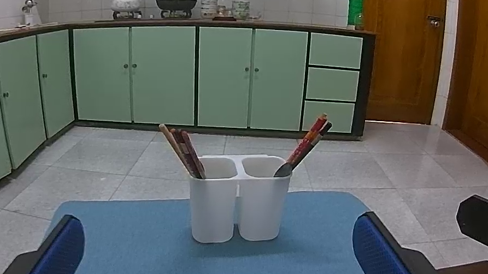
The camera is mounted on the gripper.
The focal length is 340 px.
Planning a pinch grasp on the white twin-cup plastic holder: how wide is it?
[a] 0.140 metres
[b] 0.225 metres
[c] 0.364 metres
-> [a] 0.140 metres
